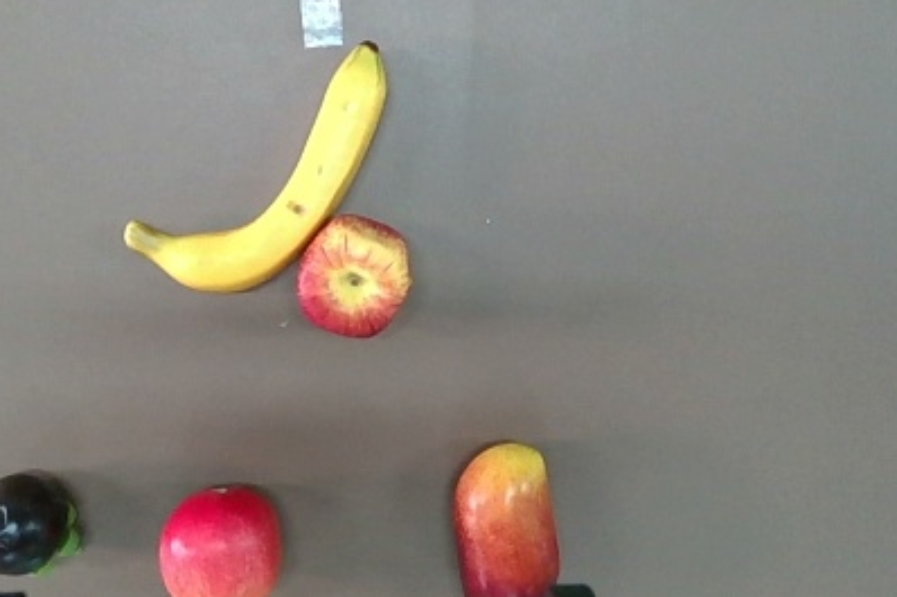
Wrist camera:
Operator: What gripper opening do I need for the red apple at (354,278)?
Robot: Probably around 6 cm.
Operator: Estimate the camera's range to the red apple at (354,278).
Robot: Close to 50 cm.
Operator: How far off is the banana from whoever took this picture?
Robot: Approximately 52 cm.
